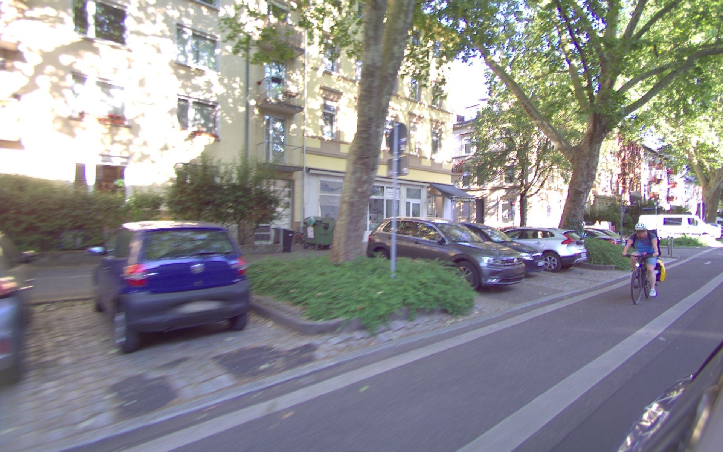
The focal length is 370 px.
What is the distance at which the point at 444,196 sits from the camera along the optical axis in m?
27.5

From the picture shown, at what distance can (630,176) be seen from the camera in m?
58.0

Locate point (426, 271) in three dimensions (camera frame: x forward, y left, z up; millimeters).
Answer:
(6691, -1259, -859)

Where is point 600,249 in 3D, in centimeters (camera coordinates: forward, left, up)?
(1409, -919, -101)

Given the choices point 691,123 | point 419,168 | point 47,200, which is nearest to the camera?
point 47,200

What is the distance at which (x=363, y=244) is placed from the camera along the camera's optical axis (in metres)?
7.76

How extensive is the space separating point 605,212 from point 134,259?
5094cm

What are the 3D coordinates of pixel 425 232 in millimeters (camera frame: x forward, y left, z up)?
(9935, -1835, -266)

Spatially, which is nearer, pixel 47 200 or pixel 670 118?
pixel 47 200

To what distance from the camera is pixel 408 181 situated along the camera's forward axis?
24707 millimetres

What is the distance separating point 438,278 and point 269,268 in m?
3.38

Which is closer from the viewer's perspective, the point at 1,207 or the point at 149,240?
the point at 149,240

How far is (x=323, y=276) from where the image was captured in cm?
615

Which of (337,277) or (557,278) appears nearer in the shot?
(337,277)

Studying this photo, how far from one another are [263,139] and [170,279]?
14261 millimetres

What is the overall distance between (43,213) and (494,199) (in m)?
38.1

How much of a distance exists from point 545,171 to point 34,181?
133 feet

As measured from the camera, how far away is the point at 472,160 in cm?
4208

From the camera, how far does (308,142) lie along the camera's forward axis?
19.7m

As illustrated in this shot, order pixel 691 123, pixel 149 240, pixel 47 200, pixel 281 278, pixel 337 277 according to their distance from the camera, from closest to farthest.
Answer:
pixel 149 240
pixel 337 277
pixel 281 278
pixel 47 200
pixel 691 123

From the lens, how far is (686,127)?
94.5ft

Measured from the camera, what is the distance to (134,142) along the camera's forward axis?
47.4ft

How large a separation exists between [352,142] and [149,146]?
1114cm
